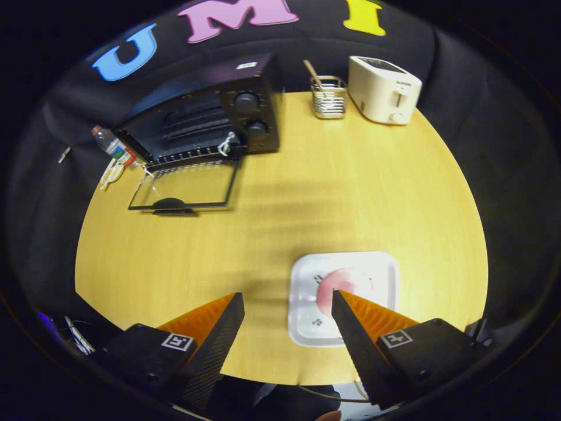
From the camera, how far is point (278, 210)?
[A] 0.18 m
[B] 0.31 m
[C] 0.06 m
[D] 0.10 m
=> [B] 0.31 m
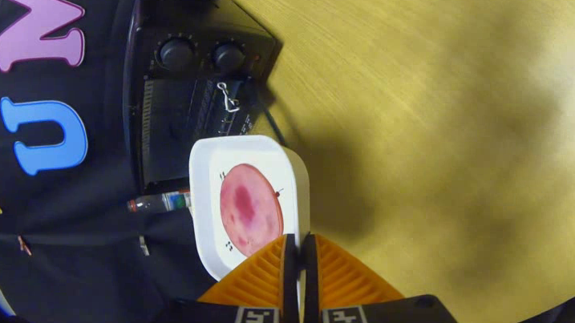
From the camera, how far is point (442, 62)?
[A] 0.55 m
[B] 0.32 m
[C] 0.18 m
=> [C] 0.18 m
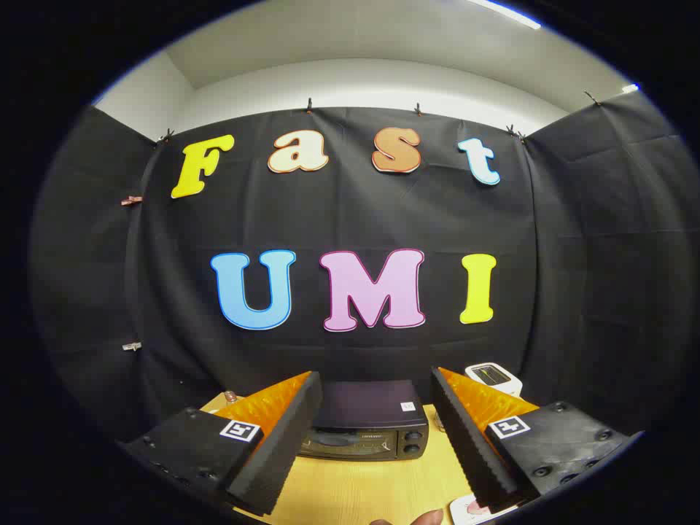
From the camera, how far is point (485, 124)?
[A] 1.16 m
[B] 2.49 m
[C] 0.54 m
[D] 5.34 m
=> [A] 1.16 m
